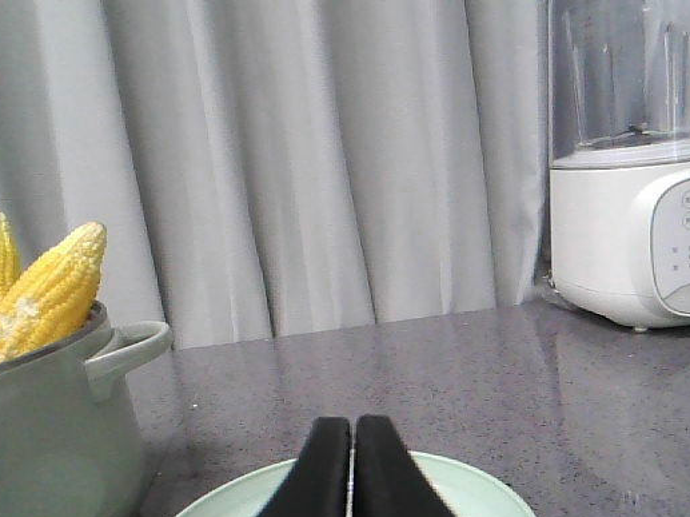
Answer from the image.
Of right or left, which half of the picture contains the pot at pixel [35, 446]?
left
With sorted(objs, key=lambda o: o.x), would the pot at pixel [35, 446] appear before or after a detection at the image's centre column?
before
